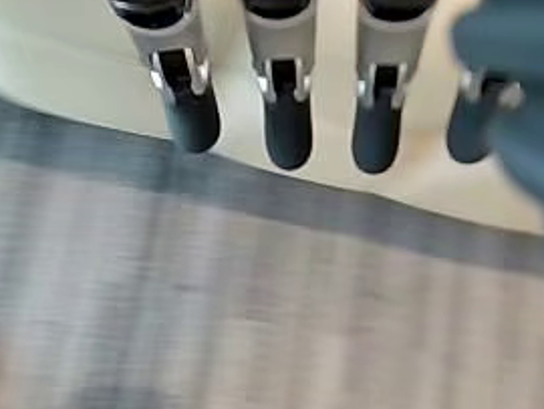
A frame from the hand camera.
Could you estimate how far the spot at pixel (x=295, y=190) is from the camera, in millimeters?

723 mm or so.

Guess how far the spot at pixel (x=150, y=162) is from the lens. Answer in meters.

About 0.711 m from the camera.

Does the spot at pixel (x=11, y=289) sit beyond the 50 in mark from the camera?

no

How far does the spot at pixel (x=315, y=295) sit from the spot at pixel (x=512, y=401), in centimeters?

Just about 27.0 cm.

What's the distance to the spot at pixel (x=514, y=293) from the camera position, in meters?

Looks like 0.724 m.

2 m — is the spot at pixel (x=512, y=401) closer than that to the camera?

yes

